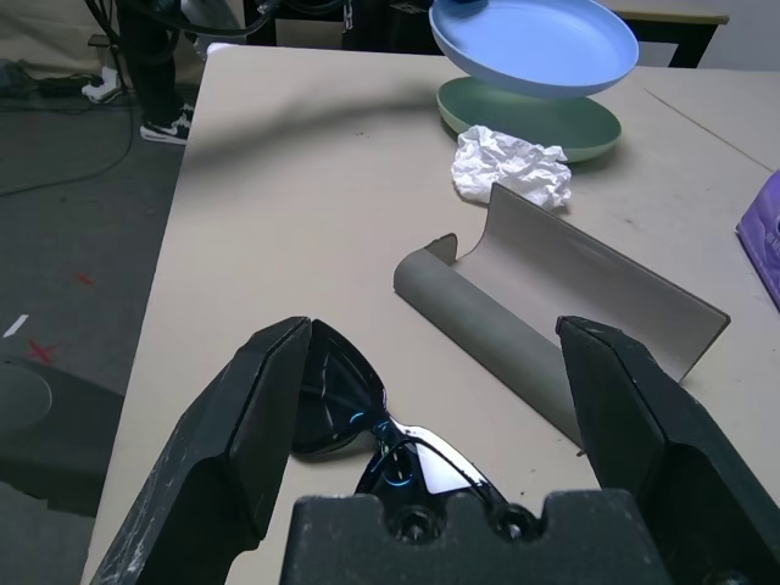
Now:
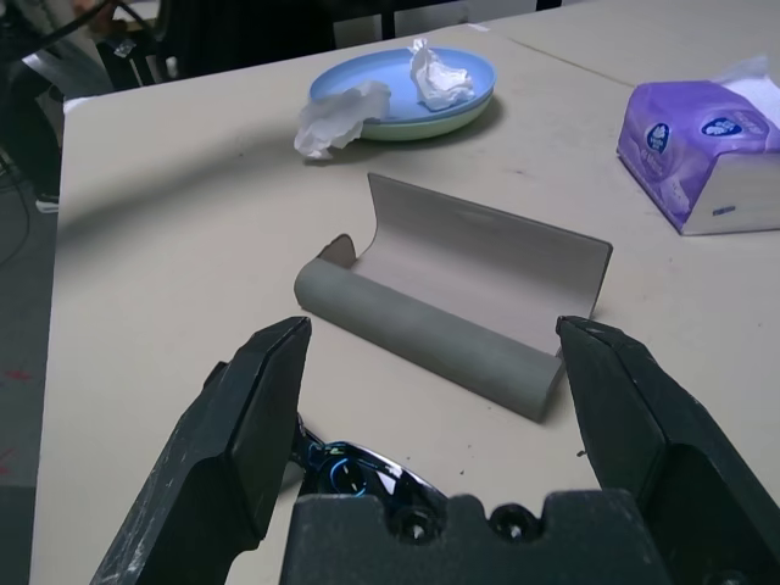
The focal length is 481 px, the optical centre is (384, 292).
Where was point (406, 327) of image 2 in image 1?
[498, 338]
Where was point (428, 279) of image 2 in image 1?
[521, 300]
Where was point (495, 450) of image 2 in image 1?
[558, 482]
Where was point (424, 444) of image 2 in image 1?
[490, 454]
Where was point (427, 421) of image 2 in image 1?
[496, 433]
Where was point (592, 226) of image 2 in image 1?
[697, 294]
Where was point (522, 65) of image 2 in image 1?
[652, 117]
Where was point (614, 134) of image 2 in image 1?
[738, 211]
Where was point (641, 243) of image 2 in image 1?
[745, 325]
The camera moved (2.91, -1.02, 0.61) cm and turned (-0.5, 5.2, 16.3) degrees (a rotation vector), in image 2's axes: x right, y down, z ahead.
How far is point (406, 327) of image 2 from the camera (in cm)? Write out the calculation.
Same point in image 1: (498, 338)
Lens distortion: small
With the camera's turn undone = (498, 338) rotated by (0.5, -5.2, -16.3) degrees = (461, 306)
Disparity in x = 461 - 406 = 55 px
Pixels from centre = 461 - 384 = 77 px
Depth = (focal length · move right - pixels from centre · move ahead) / disparity = (481 · 2.91 - 77 · 0.61) / 55 = (1399.71 - 46.97) / 55 = 1352.74 / 55 = 24.6 cm
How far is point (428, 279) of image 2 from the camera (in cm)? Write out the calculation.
Same point in image 1: (521, 300)
Lens distortion: small
With the camera's turn undone = (521, 300) rotated by (0.5, -5.2, -16.3) degrees = (472, 264)
Disparity in x = 472 - 428 = 44 px
Pixels from centre = 472 - 384 = 88 px
Depth = (focal length · move right - pixels from centre · move ahead) / disparity = (481 · 2.91 - 88 · 0.61) / 44 = (1399.71 - 53.68) / 44 = 1346.03 / 44 = 30.6 cm
